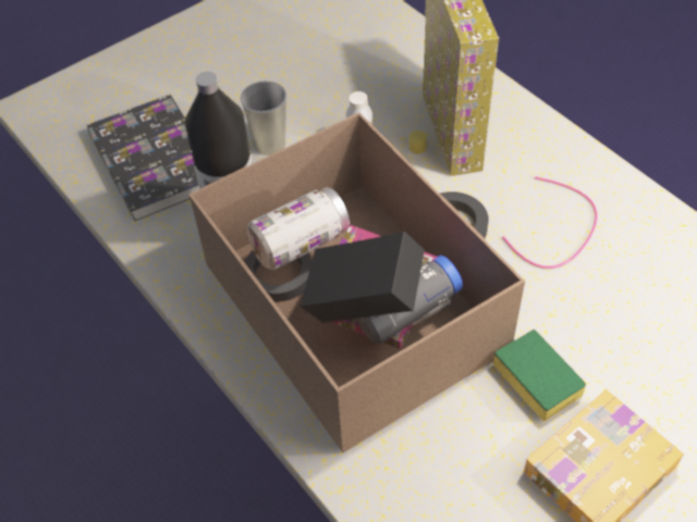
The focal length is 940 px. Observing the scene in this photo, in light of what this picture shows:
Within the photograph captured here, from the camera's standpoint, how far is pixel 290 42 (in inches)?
72.59

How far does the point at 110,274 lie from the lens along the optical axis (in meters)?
2.64

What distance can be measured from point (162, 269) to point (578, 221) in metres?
0.68

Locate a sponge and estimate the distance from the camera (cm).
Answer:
(539,374), 133.0 cm

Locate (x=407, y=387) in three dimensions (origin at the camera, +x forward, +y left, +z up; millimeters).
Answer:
(1279, -80, -172)

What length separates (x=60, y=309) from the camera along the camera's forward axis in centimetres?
257.6

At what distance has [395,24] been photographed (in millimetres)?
1867

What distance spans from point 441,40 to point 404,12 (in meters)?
0.41

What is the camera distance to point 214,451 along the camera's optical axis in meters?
2.30

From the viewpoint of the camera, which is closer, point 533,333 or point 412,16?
point 533,333

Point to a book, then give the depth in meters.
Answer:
[147,156], 1.633 meters

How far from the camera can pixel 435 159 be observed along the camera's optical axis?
1.64 metres

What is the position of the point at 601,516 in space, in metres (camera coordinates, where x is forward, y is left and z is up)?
(1.195, -0.320, -0.323)

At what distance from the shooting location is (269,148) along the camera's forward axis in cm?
164.1

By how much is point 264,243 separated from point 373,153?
0.849 feet

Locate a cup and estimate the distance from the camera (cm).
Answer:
(266, 122), 158.2 cm

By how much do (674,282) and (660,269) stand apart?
0.101ft

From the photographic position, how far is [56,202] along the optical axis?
2.82 m

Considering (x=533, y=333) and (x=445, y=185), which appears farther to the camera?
(x=445, y=185)

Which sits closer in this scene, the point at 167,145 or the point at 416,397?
the point at 416,397
